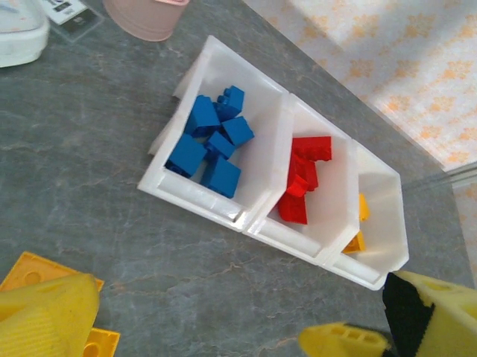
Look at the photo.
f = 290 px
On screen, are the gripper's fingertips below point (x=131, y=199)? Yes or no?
Yes.
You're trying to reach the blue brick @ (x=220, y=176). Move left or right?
Pretty sure it's left.
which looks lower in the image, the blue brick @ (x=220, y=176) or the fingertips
The fingertips are lower in the image.
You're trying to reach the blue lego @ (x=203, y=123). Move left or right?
Pretty sure it's left.
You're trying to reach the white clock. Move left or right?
Pretty sure it's left.
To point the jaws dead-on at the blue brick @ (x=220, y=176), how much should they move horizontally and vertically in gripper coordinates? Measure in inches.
Move 0.8 in to the left and 2.6 in down.
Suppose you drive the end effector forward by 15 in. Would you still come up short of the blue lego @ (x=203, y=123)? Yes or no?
No
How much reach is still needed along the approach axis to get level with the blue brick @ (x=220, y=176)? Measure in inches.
About 8.7 in along the axis.
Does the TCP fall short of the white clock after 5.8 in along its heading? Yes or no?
Yes
